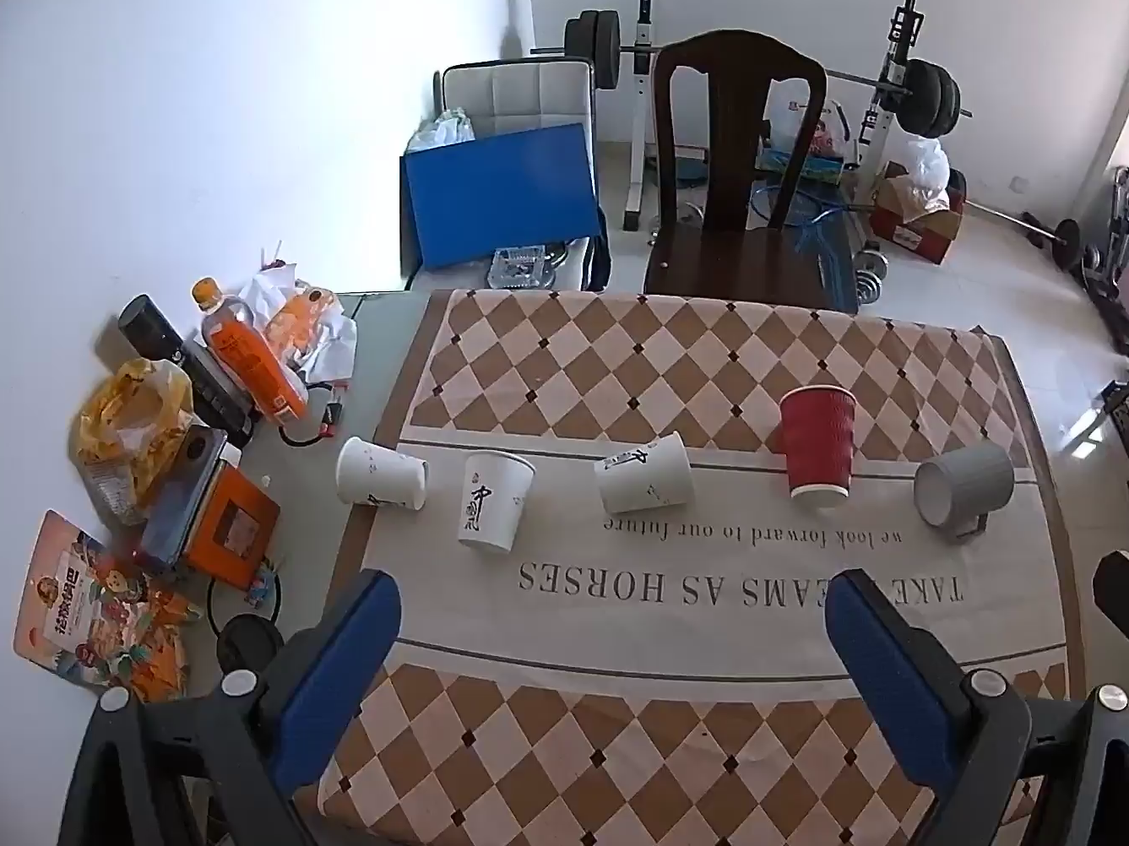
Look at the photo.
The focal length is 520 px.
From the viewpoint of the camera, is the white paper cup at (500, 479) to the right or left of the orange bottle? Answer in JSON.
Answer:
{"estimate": "right"}
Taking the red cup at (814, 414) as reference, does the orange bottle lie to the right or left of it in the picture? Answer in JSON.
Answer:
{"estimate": "left"}
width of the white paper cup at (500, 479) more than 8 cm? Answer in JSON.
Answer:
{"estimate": false}
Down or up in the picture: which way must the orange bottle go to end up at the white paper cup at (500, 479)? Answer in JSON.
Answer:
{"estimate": "down"}
